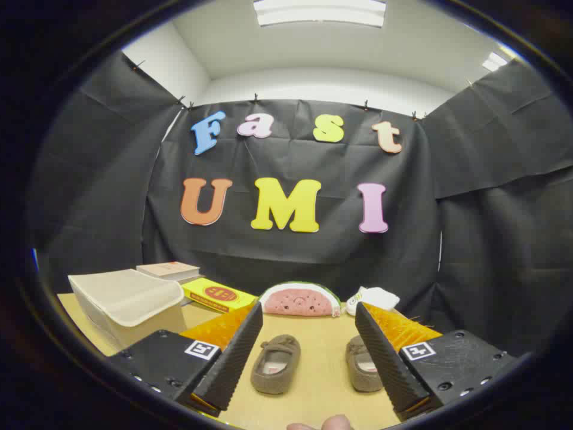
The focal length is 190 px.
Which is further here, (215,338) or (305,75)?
(305,75)

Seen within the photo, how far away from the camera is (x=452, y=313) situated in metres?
0.565

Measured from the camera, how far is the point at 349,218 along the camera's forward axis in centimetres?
94.6

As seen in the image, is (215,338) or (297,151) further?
(297,151)

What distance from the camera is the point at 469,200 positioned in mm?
626

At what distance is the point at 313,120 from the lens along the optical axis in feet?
3.479

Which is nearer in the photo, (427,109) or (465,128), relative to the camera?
(465,128)

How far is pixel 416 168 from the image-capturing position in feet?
3.029

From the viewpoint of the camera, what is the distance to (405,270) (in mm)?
849

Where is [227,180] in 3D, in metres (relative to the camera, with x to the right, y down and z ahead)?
(-0.350, -0.226, 1.067)

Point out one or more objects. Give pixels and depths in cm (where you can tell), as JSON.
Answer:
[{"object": "translucent whitish storage box", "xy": [126, 304]}, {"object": "book", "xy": [168, 270], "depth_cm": 69.1}, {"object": "wooden table", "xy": [317, 388]}, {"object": "yellow flat box", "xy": [218, 294], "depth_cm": 64.6}, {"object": "watermelon-slice plush", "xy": [299, 300], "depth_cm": 61.2}, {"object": "small white soft toy", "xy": [374, 297], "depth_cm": 56.3}]

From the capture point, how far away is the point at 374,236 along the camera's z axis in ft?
3.003

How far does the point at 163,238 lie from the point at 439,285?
1.682 metres

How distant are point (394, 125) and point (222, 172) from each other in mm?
1144

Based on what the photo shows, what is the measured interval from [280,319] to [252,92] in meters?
1.605

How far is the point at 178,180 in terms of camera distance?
1.092 metres

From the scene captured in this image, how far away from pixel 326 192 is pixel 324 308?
0.654 meters

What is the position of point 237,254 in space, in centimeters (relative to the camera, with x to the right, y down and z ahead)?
(-26.6, 23.7, 97.9)
